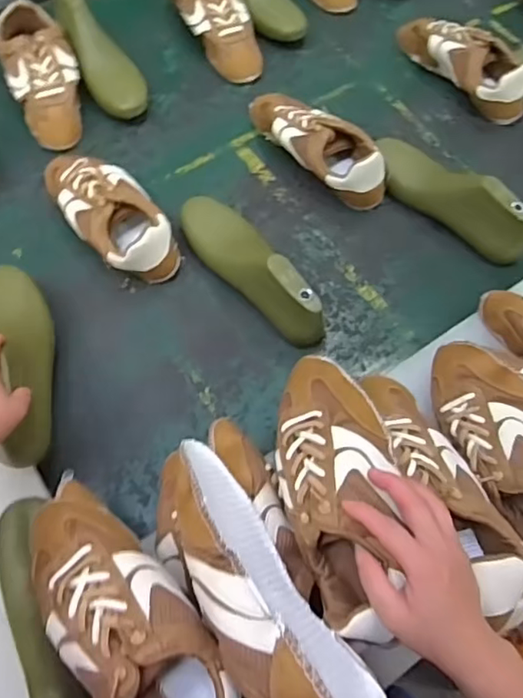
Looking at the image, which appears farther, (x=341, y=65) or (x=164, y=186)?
(x=341, y=65)

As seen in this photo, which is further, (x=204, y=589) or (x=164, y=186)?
(x=164, y=186)

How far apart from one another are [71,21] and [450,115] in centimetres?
59.8

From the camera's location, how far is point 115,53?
2.773 ft

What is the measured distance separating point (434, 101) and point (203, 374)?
58.8 cm

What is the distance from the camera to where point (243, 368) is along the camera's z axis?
0.71m

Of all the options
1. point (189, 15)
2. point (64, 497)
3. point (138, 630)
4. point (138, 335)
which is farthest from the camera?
point (189, 15)

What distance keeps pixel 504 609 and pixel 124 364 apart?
0.48 m

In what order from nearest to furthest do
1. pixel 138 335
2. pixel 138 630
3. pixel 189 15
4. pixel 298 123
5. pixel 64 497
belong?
1. pixel 138 630
2. pixel 64 497
3. pixel 138 335
4. pixel 298 123
5. pixel 189 15

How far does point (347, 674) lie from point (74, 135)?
0.77 m

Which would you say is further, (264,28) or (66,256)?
(264,28)

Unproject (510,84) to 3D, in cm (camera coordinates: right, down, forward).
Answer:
(36.9, -39.2, 83.9)

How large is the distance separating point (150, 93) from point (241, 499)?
67.1 cm

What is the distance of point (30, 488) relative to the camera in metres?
0.58

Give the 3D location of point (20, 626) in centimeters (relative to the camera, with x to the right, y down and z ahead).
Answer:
(-21.3, 24.4, 49.0)

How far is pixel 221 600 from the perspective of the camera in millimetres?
400

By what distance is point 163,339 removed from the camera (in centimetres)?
71.7

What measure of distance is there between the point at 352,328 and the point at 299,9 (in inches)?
22.27

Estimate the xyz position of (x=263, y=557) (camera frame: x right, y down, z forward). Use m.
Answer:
(0.002, 0.167, 0.449)

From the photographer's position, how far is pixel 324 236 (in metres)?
0.78

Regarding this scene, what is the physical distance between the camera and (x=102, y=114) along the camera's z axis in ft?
2.79

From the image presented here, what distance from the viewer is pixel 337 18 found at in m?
0.98

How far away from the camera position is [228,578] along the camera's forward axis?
1.324ft
